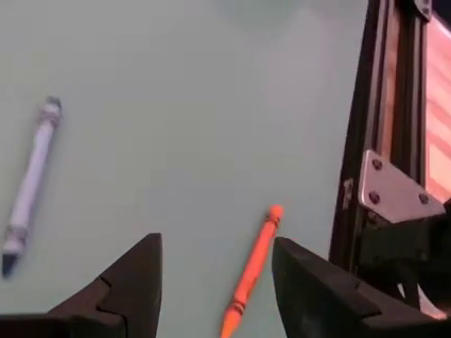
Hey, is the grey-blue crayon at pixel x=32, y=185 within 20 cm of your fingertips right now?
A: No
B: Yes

B

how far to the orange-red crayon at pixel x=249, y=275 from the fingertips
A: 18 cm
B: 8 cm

B

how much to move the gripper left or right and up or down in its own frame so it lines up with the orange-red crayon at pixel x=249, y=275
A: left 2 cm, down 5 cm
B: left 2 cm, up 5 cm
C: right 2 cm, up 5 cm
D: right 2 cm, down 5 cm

D

